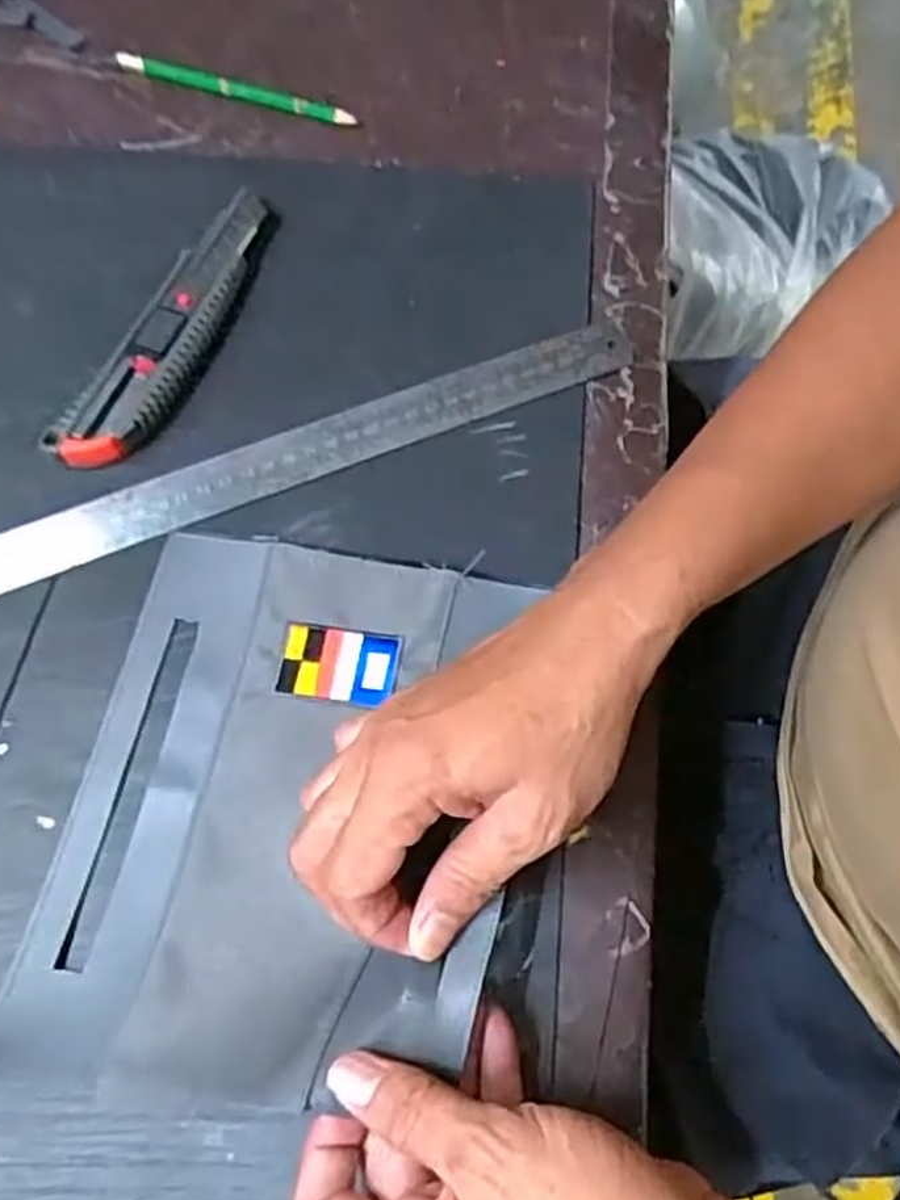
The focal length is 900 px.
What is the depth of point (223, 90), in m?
0.487
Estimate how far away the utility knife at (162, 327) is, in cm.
42.6
